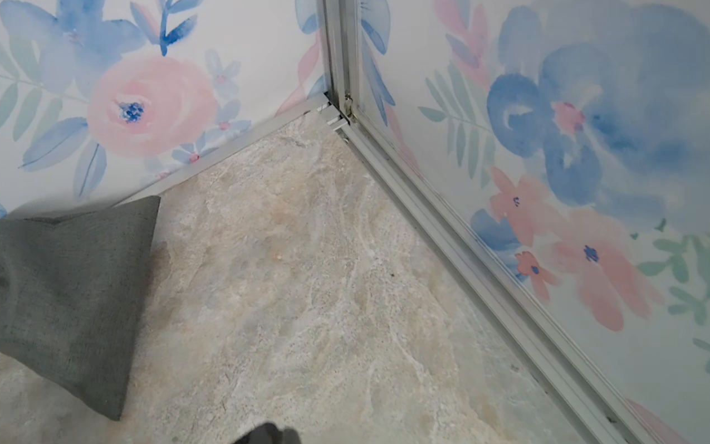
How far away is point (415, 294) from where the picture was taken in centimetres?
38.4

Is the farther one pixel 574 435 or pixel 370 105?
pixel 370 105

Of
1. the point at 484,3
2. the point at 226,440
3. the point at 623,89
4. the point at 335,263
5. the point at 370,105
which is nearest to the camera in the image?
the point at 623,89

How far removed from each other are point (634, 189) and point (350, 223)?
9.66 inches

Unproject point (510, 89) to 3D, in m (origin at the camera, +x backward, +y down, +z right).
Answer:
(-0.279, -0.082, 0.099)

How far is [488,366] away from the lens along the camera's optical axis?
351mm

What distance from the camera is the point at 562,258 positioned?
0.315 metres

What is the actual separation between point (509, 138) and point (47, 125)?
403 mm

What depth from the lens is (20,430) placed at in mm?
308

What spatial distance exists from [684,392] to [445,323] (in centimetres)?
15.2

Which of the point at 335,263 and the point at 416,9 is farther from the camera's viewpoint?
the point at 335,263

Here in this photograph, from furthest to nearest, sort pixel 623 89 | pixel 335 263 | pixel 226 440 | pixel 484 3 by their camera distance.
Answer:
pixel 335 263 → pixel 226 440 → pixel 484 3 → pixel 623 89

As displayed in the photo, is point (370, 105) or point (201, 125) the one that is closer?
point (201, 125)

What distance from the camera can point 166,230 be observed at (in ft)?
1.400

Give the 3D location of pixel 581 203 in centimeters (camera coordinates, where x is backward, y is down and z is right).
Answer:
(-27.3, -1.0, 13.9)

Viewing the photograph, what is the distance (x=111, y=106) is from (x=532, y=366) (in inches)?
17.72

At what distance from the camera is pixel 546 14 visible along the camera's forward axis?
0.762 feet

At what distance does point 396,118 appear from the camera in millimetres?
432

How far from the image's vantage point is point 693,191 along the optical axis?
21.3 centimetres

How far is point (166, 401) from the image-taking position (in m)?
0.326

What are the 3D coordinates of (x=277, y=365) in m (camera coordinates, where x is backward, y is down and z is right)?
(-0.346, 0.128, -0.076)

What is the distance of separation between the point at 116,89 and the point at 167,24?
0.077 metres

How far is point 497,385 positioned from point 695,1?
26.7 cm
